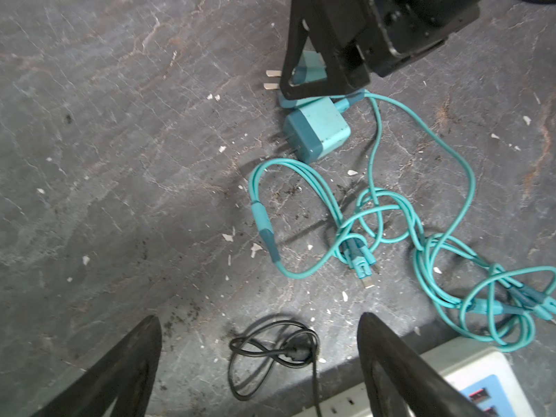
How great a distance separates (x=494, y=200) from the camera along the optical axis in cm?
23.6

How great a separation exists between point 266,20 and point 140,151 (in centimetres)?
19.1

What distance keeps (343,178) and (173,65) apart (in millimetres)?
197

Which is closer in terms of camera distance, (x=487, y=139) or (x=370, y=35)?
(x=370, y=35)

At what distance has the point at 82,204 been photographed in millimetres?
181

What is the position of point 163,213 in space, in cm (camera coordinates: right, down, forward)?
(-9.7, 0.4, 18.9)

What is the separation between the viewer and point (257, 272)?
7.49 inches

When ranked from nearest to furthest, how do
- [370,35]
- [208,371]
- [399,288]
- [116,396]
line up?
[116,396] < [370,35] < [208,371] < [399,288]

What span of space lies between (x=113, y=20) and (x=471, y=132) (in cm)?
38.8

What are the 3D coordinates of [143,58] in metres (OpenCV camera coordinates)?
(-0.136, -0.141, 0.218)

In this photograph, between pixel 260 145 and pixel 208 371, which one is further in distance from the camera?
pixel 260 145

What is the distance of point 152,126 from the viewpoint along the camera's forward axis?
204 millimetres

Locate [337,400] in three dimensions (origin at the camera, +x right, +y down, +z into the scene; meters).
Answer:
(0.041, 0.125, 0.173)

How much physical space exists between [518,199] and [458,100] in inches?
4.25

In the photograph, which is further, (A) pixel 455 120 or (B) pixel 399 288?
(A) pixel 455 120

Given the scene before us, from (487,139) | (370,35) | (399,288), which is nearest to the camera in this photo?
(370,35)

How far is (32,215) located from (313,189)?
0.234m

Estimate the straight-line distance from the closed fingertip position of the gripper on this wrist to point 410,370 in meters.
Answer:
0.052

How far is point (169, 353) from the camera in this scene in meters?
0.169

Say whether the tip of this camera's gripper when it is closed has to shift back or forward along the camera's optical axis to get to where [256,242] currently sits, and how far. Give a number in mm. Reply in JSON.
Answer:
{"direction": "forward", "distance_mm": 99}

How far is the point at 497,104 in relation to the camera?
0.866ft

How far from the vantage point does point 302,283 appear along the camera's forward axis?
194mm

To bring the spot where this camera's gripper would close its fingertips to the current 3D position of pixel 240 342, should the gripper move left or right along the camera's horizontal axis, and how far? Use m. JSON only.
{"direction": "left", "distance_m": 0.021}

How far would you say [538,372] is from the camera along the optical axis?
20.7 centimetres

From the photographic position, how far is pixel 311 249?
7.91 inches

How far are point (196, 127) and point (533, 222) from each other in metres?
0.326

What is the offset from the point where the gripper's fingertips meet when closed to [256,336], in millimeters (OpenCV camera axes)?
(-9, 44, 84)
